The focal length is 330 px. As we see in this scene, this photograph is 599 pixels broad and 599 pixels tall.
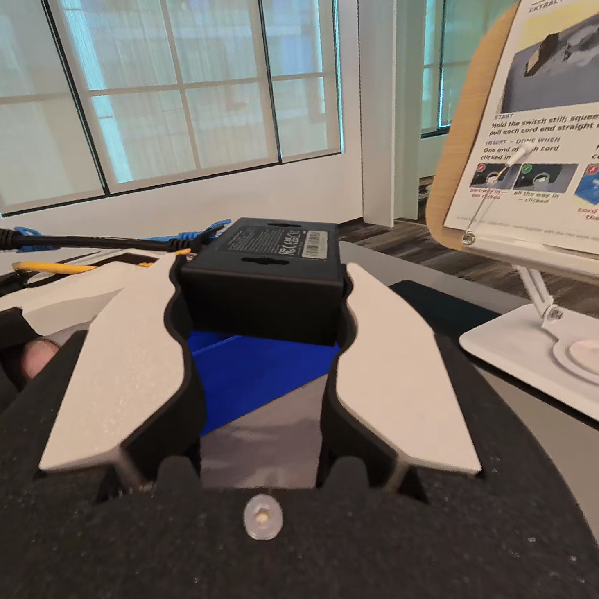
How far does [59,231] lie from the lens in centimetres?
225.6

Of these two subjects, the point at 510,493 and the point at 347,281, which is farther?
the point at 347,281

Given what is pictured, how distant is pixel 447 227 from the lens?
372 millimetres

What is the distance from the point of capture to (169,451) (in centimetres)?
6.7

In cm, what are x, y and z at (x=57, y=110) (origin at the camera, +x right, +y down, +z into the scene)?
(-168.9, -131.4, 206.3)

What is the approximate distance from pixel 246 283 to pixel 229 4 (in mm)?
3307

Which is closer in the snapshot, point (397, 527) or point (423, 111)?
point (397, 527)

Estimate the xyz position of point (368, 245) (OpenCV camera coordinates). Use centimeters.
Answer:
(58.7, -49.5, 302.8)

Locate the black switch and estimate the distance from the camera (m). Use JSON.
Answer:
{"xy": [267, 277], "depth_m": 0.106}

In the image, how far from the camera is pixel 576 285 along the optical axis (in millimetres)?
2004

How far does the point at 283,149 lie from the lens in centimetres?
305.4

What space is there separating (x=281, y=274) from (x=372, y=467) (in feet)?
0.195

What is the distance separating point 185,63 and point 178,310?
3.061m

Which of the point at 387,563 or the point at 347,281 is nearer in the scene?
the point at 387,563

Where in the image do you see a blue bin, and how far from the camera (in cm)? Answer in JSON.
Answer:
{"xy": [256, 372], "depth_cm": 32.2}

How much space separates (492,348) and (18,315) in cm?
43.7

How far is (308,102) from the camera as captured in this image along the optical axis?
3043 mm

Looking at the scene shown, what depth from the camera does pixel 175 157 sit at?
256.9cm

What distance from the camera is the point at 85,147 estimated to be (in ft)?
7.270
